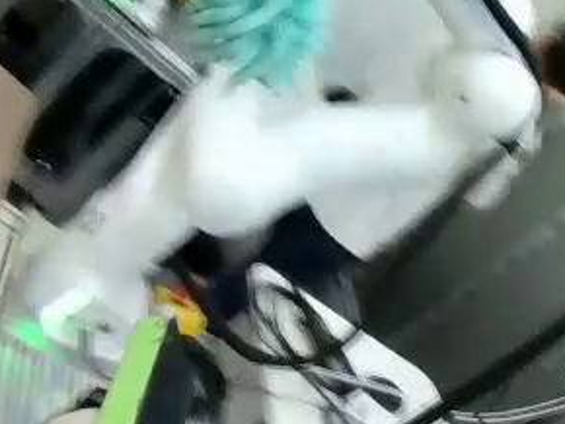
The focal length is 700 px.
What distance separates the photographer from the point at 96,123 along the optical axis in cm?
213.8

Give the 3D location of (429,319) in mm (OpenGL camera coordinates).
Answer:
(656, -496, -3110)

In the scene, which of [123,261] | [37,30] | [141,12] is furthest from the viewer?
[37,30]

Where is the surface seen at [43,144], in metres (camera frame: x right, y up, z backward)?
(-0.745, 0.197, -2.101)

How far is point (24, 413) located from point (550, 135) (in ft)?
9.90

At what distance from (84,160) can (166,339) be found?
2103 mm

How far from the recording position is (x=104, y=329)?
85.7cm

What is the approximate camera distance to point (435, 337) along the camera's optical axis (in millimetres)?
3044

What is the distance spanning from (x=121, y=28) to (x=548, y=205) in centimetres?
213.8

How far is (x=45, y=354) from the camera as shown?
2.537 feet

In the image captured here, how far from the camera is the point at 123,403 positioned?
4.54 inches

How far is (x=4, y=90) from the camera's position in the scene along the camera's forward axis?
1.04m

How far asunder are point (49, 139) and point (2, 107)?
3.744ft

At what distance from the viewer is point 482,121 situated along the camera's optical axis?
30.28 inches

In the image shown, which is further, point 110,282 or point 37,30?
point 37,30

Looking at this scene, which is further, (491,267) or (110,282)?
(491,267)

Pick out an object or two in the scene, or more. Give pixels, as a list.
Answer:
- duster (262, 0)

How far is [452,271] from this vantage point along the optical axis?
3.17 m
